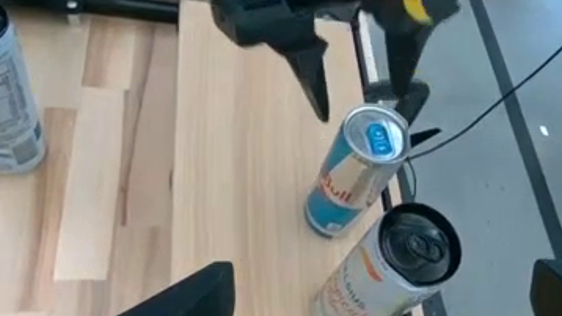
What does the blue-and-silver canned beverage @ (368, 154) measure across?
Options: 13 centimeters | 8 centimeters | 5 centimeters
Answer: 5 centimeters
